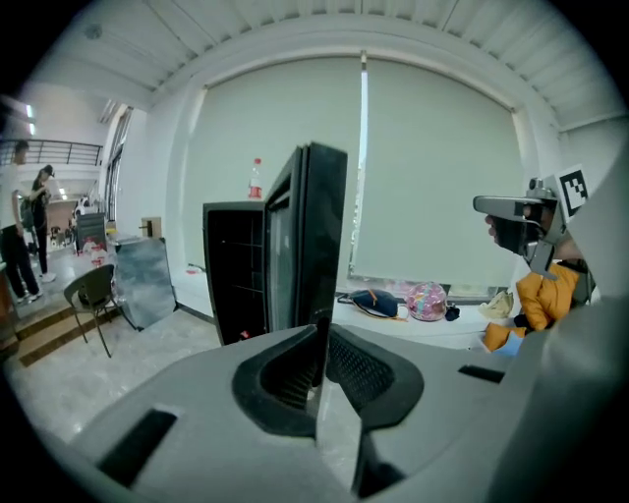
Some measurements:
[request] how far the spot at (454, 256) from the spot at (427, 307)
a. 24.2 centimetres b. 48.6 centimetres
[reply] b
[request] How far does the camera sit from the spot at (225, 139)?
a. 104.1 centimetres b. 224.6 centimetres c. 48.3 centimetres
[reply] a
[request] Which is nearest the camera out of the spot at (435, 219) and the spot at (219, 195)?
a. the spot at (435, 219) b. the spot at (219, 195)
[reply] a
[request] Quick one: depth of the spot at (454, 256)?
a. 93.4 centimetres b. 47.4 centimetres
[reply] a
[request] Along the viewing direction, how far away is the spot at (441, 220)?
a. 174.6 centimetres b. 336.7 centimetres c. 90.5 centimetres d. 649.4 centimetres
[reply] c
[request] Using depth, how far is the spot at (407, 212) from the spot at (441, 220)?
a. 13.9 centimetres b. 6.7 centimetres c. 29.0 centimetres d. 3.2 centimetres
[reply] c
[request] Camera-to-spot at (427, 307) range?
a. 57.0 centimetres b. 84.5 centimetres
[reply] b
